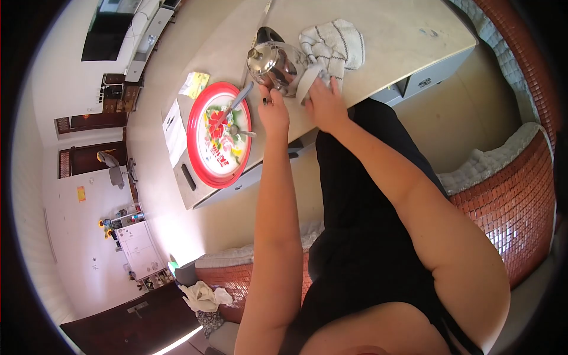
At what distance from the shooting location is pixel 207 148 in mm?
680

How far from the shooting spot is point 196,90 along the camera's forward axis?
61.6cm

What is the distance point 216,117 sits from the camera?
619mm

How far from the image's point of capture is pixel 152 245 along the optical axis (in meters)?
3.19

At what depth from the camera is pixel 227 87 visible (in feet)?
1.74

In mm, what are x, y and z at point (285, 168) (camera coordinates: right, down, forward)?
(-10, -14, 345)

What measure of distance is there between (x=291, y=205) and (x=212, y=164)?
1.568ft

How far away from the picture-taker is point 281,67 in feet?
1.35

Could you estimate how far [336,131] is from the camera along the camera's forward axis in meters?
0.37

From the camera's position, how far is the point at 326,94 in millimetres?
380

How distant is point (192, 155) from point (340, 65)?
64.9cm

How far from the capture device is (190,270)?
1.13m

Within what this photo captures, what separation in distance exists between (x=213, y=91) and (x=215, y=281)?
110.5 centimetres

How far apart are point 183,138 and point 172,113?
0.668ft

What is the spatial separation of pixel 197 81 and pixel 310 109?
20.58 inches

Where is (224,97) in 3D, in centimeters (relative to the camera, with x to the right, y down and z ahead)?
(-24.4, -29.2, 60.1)

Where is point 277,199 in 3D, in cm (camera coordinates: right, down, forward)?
(-2.3, 4.1, 32.0)

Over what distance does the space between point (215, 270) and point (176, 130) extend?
869mm
